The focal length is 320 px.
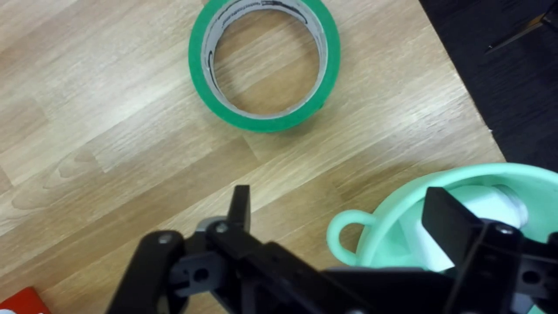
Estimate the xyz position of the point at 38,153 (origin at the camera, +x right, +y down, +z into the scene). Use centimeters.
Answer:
(-18.3, -0.4, 24.4)

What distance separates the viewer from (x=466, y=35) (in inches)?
38.89

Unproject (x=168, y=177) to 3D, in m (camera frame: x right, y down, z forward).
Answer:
(-0.083, 0.014, 0.242)

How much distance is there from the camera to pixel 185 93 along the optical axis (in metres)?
0.237

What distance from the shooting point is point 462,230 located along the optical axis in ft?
0.421

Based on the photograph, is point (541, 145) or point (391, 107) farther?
point (541, 145)

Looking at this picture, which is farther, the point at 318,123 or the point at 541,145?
the point at 541,145

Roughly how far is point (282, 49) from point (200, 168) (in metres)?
0.107

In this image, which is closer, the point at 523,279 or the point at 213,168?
the point at 523,279

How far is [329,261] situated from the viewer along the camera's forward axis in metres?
0.241

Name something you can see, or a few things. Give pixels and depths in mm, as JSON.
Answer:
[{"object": "tape", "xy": [199, 57], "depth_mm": 210}]

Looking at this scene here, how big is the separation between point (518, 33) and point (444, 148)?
1.024 meters

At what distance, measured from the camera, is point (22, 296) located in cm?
24.2

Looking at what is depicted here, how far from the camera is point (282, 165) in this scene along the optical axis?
0.237m

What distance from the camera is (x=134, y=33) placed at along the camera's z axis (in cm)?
23.5

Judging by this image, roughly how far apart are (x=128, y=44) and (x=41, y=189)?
0.131 meters

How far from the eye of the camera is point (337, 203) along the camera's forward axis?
0.238 meters

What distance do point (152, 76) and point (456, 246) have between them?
220mm
